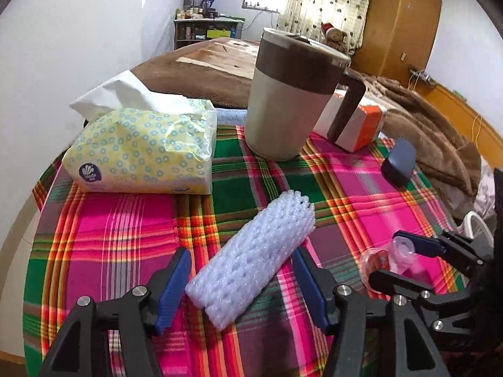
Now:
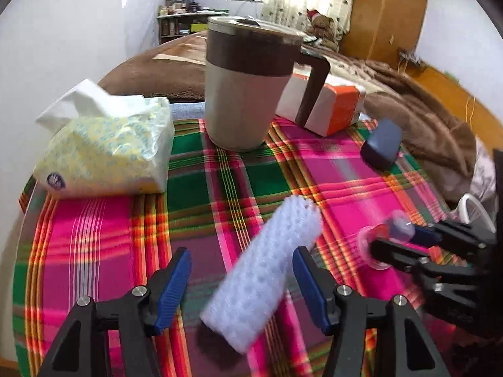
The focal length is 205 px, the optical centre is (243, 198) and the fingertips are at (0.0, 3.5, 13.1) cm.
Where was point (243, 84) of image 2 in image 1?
[289, 97]
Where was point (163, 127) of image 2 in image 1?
[213, 130]
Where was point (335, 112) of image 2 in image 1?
[362, 131]
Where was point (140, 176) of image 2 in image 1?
[191, 175]
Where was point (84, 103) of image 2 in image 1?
[129, 94]
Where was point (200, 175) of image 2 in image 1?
[243, 181]
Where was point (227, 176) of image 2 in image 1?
[270, 184]
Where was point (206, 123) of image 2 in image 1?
[246, 131]
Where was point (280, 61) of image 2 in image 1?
[325, 80]
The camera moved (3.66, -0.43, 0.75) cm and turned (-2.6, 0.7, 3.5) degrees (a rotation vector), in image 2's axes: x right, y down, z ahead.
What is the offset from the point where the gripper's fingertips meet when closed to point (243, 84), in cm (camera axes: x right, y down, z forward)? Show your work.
In image 1: (289, 97)
Lens distortion: too large to triangulate
Depth by eye ≈ 14.9 cm
Right of the camera ≈ 0.0 cm
Down from the camera ≈ -9.3 cm
From the fingertips = (right, down, depth) - fingertips = (0.0, -9.3, 14.9) - (0.0, 3.5, 13.1) = (0.0, -12.8, 1.8) cm
Between the fingers? no
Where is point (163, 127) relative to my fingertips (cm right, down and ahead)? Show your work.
In image 1: (213, 130)
Lens distortion: too large to triangulate
Depth by eye ≈ 15.7 cm
Right of the camera ≈ -6.8 cm
Down from the camera ≈ -6.0 cm
From the fingertips = (right, down, depth) - fingertips = (-6.8, -6.0, 15.7) - (0.0, 3.5, 13.1) = (-6.8, -9.5, 2.6) cm
Between the fingers? no
